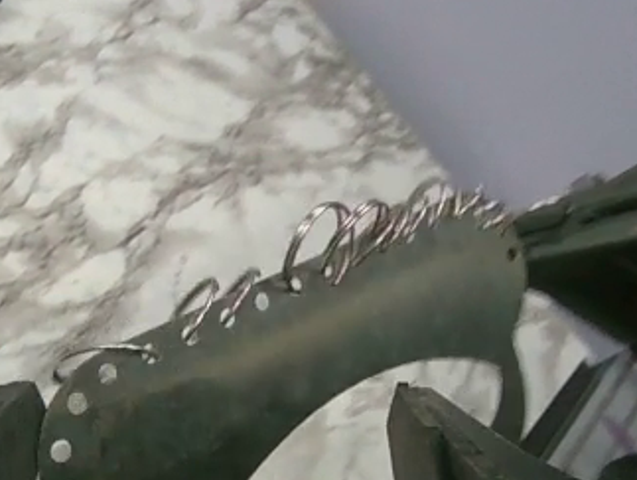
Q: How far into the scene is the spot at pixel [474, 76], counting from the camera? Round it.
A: It's roughly 0.81 m from the lens.
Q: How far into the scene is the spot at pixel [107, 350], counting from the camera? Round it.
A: It's roughly 0.15 m from the lens.
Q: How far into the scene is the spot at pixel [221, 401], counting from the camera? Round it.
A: It's roughly 0.16 m from the lens.
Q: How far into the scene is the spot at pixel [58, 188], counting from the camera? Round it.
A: It's roughly 0.52 m from the lens.
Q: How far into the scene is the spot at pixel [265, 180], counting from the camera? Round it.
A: It's roughly 0.65 m from the lens.
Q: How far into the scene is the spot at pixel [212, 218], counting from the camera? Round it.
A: It's roughly 0.59 m from the lens.
